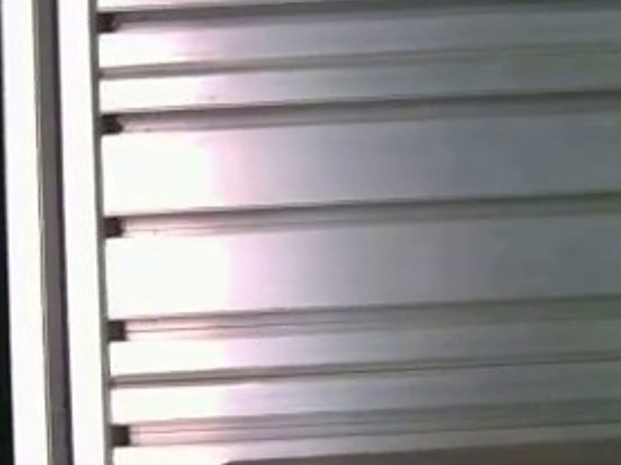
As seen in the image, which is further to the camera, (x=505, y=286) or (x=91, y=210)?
(x=91, y=210)

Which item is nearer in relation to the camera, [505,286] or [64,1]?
[505,286]

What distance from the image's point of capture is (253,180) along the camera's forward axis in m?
0.35

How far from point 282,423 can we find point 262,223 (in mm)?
76

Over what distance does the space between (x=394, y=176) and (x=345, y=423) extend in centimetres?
9.6

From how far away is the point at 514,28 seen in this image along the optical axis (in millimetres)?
345

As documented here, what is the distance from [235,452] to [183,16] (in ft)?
0.55

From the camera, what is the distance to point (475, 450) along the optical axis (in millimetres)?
318

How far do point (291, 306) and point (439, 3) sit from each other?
0.425ft

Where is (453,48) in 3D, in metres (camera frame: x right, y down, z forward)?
(0.055, -0.070, 0.347)

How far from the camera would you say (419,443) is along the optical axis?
0.33 m

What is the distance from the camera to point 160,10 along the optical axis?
14.26 inches

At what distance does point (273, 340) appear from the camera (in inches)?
13.32

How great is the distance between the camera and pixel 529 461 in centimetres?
31.5

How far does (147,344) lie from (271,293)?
0.167ft

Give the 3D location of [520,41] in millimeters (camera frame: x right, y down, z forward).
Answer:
(81, -73, 344)

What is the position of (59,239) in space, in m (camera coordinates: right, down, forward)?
(-0.096, 0.003, 0.358)

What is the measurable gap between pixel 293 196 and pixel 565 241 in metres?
0.10

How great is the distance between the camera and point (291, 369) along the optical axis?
13.22 inches

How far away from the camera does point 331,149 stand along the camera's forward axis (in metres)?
0.35
